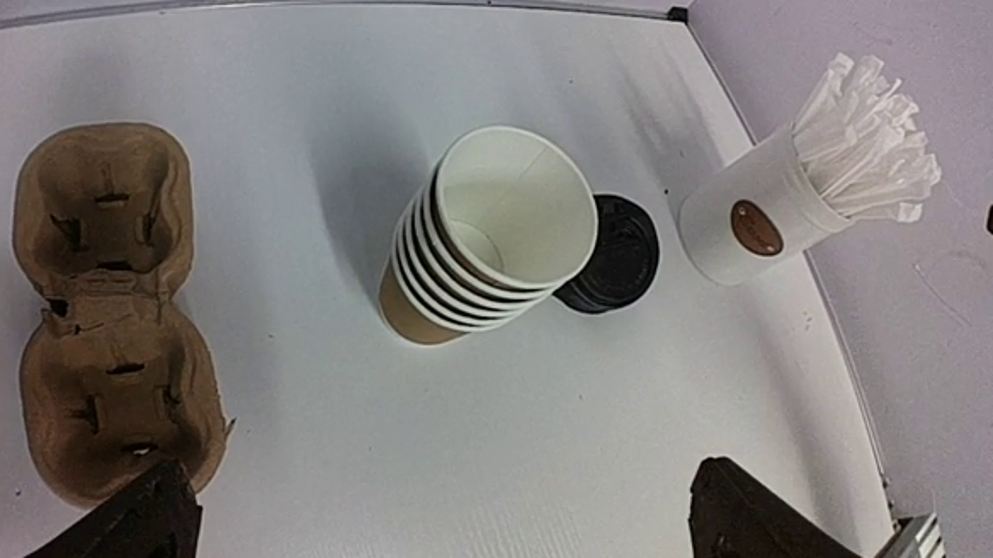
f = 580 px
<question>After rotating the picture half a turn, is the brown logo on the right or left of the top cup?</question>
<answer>left</answer>
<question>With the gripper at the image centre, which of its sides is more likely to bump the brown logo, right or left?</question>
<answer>right</answer>
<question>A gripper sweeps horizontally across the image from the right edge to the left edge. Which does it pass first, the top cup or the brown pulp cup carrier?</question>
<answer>the top cup</answer>
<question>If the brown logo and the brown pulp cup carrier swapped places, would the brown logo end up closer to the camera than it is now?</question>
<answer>yes</answer>
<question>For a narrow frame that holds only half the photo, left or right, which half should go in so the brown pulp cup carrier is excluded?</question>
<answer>right</answer>
